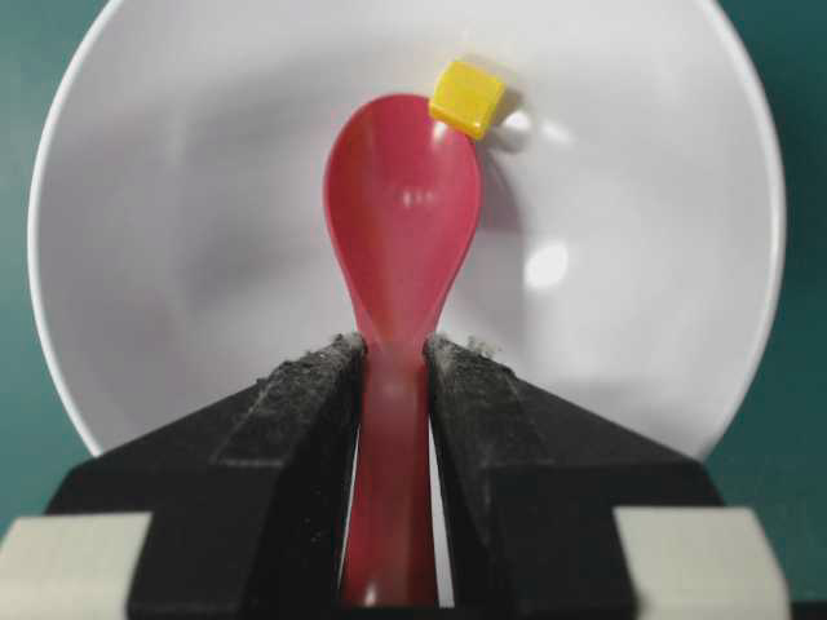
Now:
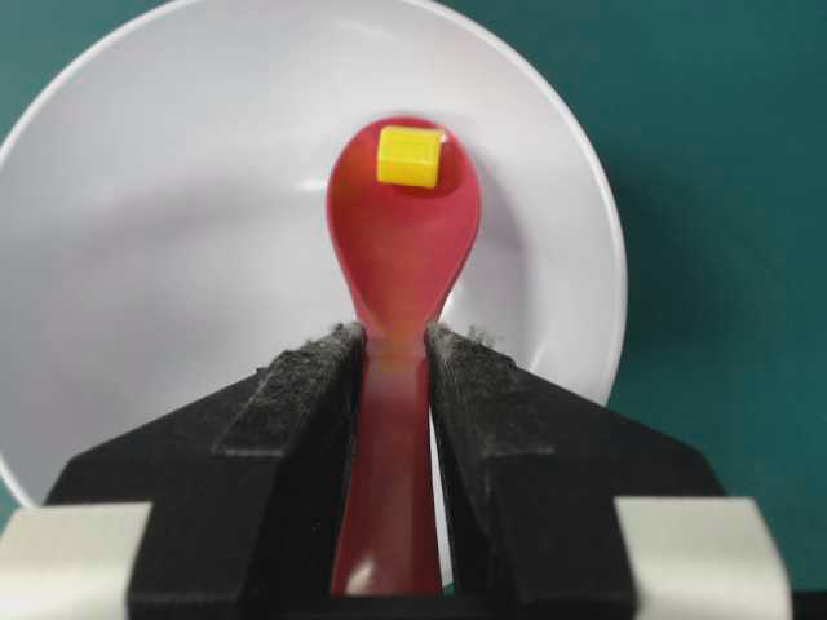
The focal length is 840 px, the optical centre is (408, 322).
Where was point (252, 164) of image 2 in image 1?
[338, 56]
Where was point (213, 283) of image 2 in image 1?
[294, 189]
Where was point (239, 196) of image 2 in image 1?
[323, 92]
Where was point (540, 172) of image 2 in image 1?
[676, 89]
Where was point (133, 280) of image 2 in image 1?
[208, 188]
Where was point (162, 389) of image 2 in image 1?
[239, 305]
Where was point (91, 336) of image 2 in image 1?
[164, 251]
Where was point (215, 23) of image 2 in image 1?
out of view
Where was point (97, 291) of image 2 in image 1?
[169, 202]
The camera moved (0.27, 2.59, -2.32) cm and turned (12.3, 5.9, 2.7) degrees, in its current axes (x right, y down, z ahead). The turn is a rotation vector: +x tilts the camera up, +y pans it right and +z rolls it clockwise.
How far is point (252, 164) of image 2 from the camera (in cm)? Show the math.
Match in image 1: (338, 56)
Lens distortion: small
With the camera's turn undone = (338, 56) rotated by (-12.3, -5.9, -2.7) degrees = (246, 248)
Shift in y = 248 - 164 = 84 px
Pixels from centre = 248 - 322 = -74 px
Depth = (focal length * move down - pixels from centre * move ahead) / shift = (840 * 2.59 - (-74) * (-2.32)) / 84 = (2175.6 - 171.68) / 84 = 2003.92 / 84 = 23.9 cm
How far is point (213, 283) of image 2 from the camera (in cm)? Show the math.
Match in image 1: (294, 189)
Lens distortion: small
With the camera's turn undone = (294, 189) rotated by (-12.3, -5.9, -2.7) degrees = (204, 377)
Shift in y = 377 - 283 = 94 px
Pixels from centre = 377 - 322 = 55 px
Depth = (focal length * move down - pixels from centre * move ahead) / shift = (840 * 2.59 - 55 * (-2.32)) / 94 = (2175.6 - (-127.6)) / 94 = 2303.2 / 94 = 24.5 cm
